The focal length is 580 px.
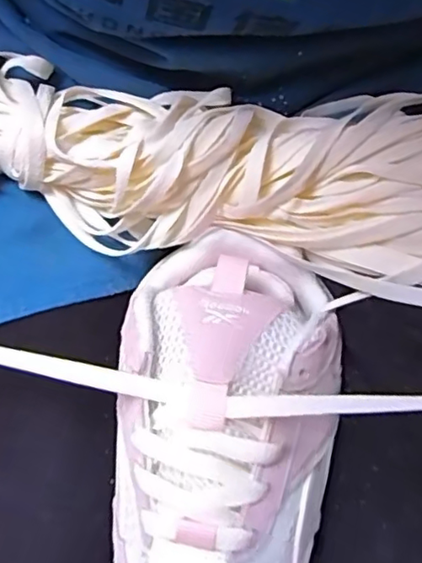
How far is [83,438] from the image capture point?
288 mm

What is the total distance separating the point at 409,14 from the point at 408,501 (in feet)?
0.698

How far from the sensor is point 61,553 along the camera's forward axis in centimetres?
28.6

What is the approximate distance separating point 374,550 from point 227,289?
0.393ft

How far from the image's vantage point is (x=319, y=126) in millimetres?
289

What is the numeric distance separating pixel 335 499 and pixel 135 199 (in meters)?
0.160

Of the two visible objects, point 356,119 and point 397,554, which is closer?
point 397,554

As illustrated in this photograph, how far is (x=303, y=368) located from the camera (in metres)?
0.261

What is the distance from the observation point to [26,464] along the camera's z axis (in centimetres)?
28.8

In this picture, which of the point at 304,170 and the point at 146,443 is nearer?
the point at 146,443

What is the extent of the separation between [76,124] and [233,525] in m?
0.189

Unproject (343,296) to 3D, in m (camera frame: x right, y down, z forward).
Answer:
(0.066, 0.005, 0.297)

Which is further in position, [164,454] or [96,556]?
[96,556]

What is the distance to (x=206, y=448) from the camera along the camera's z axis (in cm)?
24.7

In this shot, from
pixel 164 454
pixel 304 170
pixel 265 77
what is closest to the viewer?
pixel 164 454

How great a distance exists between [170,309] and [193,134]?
85 mm

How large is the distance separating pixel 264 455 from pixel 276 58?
7.43 inches

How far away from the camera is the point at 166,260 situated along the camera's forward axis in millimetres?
318

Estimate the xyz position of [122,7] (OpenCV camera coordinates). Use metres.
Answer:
(-0.041, -0.127, 0.252)

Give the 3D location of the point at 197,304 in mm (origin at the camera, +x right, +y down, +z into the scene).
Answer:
(-6, 8, 270)

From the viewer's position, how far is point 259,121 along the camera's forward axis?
296mm

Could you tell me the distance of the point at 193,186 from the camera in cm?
29.1

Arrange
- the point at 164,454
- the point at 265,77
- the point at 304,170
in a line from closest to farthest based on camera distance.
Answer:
the point at 164,454 < the point at 304,170 < the point at 265,77
